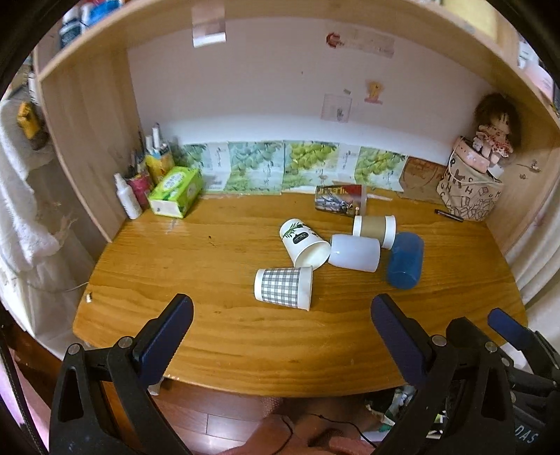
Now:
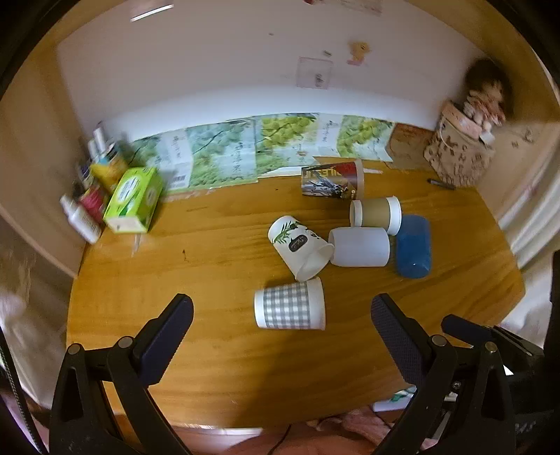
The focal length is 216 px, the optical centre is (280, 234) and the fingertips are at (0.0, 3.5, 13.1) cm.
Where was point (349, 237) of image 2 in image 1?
[346, 241]
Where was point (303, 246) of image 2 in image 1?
[304, 240]
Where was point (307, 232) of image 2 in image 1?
[309, 231]
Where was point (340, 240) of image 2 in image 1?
[337, 243]
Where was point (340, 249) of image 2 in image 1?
[336, 250]
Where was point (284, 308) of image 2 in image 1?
[277, 284]
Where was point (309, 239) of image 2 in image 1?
[309, 236]
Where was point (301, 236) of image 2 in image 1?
[304, 233]
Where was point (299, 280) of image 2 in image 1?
[295, 266]
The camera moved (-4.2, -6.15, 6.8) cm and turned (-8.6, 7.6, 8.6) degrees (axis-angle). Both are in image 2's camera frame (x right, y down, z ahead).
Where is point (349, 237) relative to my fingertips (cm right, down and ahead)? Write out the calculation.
In image 1: (346, 241)
Lens distortion: small
With the camera's turn undone = (346, 241) rotated by (8.6, -7.6, -8.6) degrees = (314, 201)
Parallax in y = 201 - 237 = -36 px
Pixels from centre = 201 - 234 = -33 px
Depth = (focal length · move down - pixels from centre · move ahead) / parallax = (216 · (-6.15) - (-33) · 6.8) / (-36) = (-1328.4 - (-224.4)) / (-36) = -1104 / (-36) = 30.7 cm
Right of the camera ≈ 10.2 cm
Down from the camera ≈ 0.4 cm
From the fingertips = (right, down, depth) - fingertips = (10.2, 0.4, 30.7) - (0.0, 3.5, 13.1) = (10.2, -3.1, 17.6) cm
Between the fingers? no
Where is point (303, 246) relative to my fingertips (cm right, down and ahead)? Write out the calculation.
In image 1: (304, 240)
Lens distortion: small
With the camera's turn undone = (304, 240) rotated by (8.6, -7.6, -8.6) degrees = (274, 206)
Parallax in y = 206 - 246 = -40 px
Pixels from centre = 206 - 234 = -28 px
Depth = (focal length · move down - pixels from centre · move ahead) / parallax = (216 · (-6.15) - (-28) · 6.8) / (-40) = (-1328.4 - (-190.4)) / (-40) = -1138 / (-40) = 28.4 cm
Right of the camera = (x - centre x) · depth / focal length = (303 - 280) · 28.4 / 216 = 3.0 cm
Down from the camera = (y - centre y) · depth / focal length = (246 - 234) · 28.4 / 216 = 1.6 cm
From the fingertips = (right, down, depth) - fingertips = (3.0, 1.6, 28.4) - (0.0, 3.5, 13.1) = (3.0, -1.9, 15.3) cm
Between the fingers? no
